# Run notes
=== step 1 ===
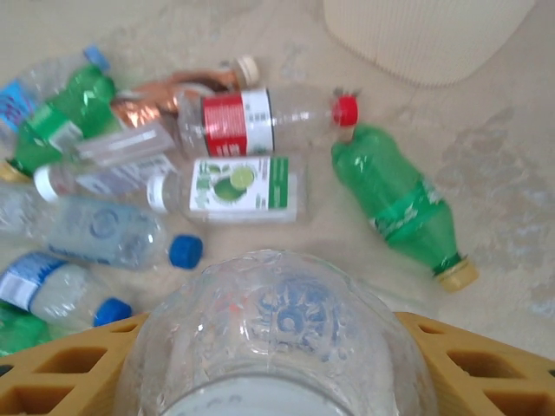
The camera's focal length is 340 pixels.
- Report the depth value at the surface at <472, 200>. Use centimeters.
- 32.5 centimeters
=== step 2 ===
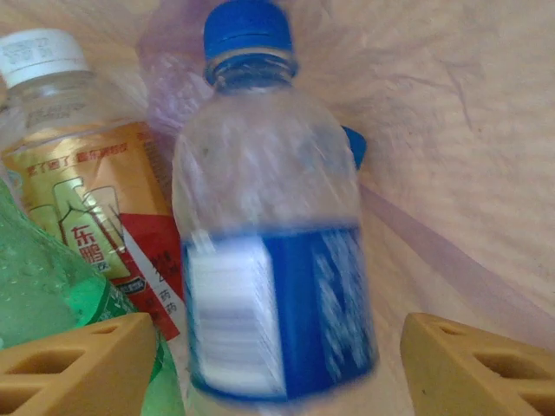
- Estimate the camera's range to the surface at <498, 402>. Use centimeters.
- 5.5 centimeters
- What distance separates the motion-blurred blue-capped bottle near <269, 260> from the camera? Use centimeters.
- 8.0 centimeters
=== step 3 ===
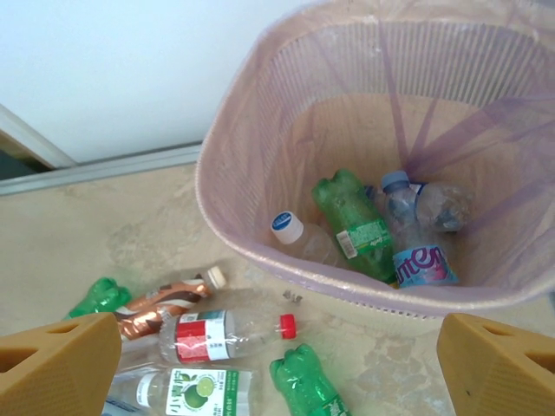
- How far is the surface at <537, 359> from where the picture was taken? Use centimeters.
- 7.1 centimeters
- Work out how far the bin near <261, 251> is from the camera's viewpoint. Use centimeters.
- 20.9 centimeters
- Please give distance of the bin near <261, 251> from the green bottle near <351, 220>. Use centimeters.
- 20.4 centimeters
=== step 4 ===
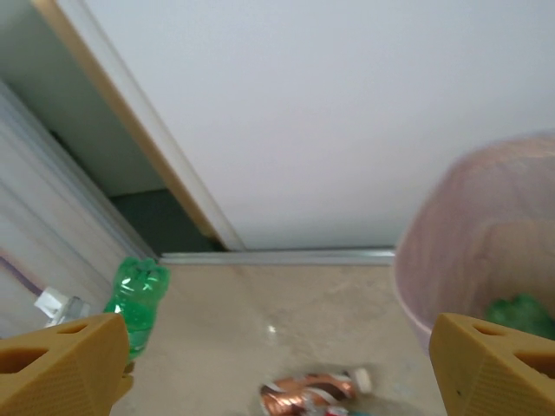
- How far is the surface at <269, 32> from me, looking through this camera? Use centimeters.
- 54.5 centimeters
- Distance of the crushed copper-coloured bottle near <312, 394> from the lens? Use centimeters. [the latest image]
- 48.6 centimeters
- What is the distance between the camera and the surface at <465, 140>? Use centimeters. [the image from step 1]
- 34.6 centimeters
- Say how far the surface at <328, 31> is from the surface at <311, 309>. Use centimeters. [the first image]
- 43.0 centimeters
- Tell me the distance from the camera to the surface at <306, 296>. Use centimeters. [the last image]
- 69.3 centimeters
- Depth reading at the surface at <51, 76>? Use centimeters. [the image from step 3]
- 60.2 centimeters
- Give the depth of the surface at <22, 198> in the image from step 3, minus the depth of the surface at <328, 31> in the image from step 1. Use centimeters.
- 31.1 centimeters
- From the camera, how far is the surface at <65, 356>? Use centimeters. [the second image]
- 7.3 centimeters
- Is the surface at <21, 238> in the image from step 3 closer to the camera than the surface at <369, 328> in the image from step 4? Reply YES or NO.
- NO
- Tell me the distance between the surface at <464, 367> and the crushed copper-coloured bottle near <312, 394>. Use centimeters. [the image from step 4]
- 47.0 centimeters
